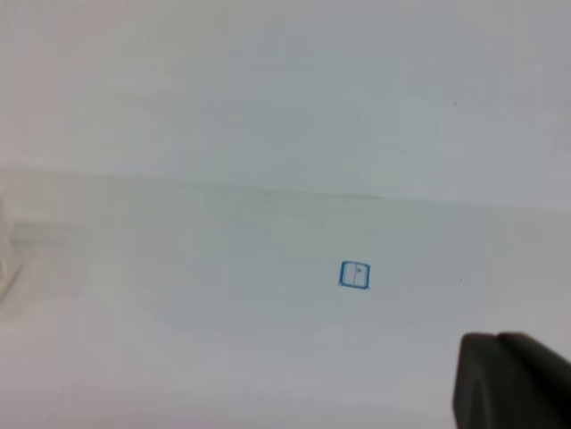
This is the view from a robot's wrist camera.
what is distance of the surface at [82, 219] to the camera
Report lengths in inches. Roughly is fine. 20 inches.
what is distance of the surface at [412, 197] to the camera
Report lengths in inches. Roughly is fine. 24 inches.
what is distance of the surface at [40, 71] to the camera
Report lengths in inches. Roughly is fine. 21 inches.
